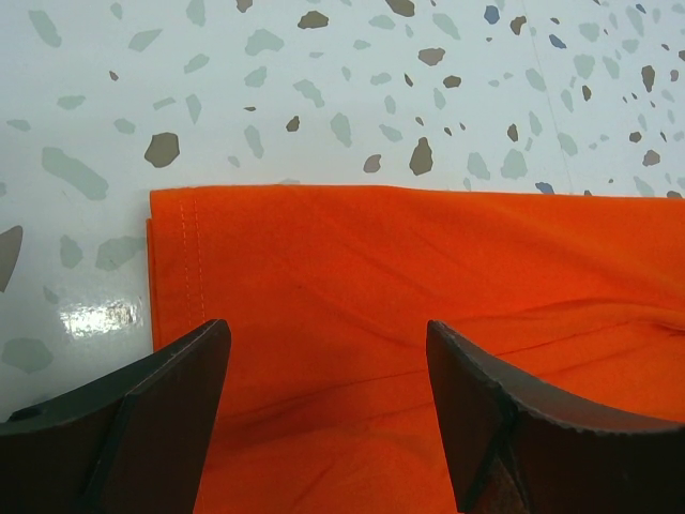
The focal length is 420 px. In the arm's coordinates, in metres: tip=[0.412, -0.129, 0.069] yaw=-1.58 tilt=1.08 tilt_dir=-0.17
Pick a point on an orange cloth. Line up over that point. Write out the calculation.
Orange cloth: pixel (326, 278)
Going straight down, the gripper lands at: (297, 334)
Gap right in the image ~ 0.015 m
Gap up in the image ~ 0.027 m
Image right, in the arm's axes = (cos(yaw), sin(yaw)) = (cos(-1.58), sin(-1.58)) = (-0.009, -1.000)
Image up, in the arm's axes = (-sin(yaw), cos(yaw)) = (1.000, -0.009)
Move = gap right * image right + gap up * image up = 0.015 * (-0.009, -1.000) + 0.027 * (1.000, -0.009) = (0.027, -0.015) m
New position = tip + move = (0.412, -0.129) + (0.027, -0.015) = (0.439, -0.144) m
Length of the move = sqrt(0.027**2 + (-0.015)**2) = 0.031 m
Lined up already (within 0.02 m)? 0.031 >= 0.02, so no
